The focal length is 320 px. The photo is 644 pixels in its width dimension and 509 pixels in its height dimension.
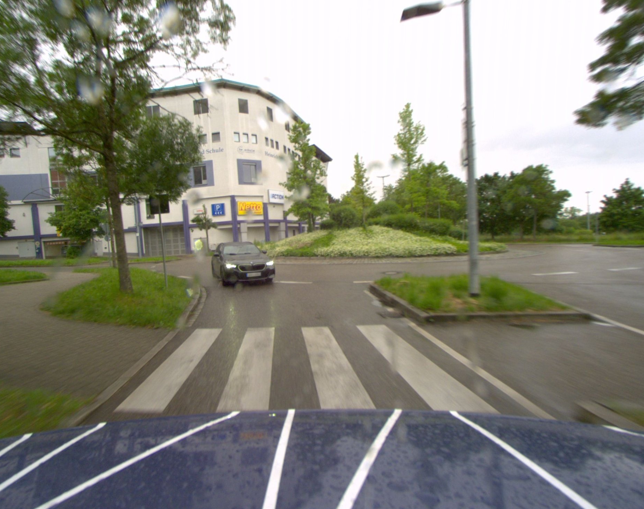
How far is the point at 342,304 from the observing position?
7837 mm

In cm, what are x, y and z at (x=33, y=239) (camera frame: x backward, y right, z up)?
(-4089, -4088, 212)

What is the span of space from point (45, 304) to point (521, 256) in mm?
20106

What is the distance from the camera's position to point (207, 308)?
8.21 metres

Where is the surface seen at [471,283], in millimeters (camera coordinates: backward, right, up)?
(-6787, 3006, -599)

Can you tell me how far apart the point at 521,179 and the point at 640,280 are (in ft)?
90.1

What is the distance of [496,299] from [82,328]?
8.11 meters

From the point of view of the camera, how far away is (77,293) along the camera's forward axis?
28.1 feet

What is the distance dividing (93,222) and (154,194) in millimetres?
35431

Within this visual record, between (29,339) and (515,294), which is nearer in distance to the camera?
(29,339)

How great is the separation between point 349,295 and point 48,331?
6.85 metres

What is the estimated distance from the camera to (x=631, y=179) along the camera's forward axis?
51.0 metres

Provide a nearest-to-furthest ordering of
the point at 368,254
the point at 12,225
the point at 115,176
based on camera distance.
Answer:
the point at 115,176
the point at 368,254
the point at 12,225

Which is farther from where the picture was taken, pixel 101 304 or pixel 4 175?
pixel 4 175

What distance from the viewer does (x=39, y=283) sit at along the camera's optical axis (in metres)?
12.2

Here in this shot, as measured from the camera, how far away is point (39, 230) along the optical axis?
134ft

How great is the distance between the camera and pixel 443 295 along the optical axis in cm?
690

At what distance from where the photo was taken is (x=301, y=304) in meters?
7.87

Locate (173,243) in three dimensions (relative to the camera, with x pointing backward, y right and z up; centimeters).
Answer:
(-4515, -2226, 159)

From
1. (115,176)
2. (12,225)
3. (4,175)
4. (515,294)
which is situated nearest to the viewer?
(515,294)

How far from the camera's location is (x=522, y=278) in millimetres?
10539

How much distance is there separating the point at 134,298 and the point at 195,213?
3849 centimetres

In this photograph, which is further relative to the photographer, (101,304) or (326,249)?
(326,249)
